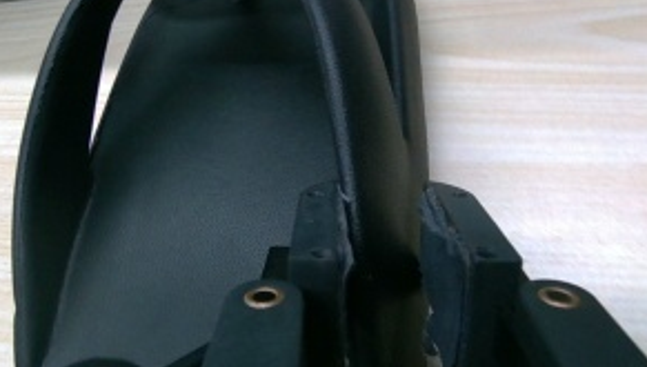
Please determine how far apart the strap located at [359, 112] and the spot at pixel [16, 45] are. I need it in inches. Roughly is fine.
10

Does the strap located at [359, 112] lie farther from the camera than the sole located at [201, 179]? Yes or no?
No

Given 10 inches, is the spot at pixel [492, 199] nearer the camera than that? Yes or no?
Yes

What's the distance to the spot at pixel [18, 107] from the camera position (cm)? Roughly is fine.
23

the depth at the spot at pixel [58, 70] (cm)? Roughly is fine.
16

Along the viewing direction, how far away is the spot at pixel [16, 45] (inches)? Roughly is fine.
10

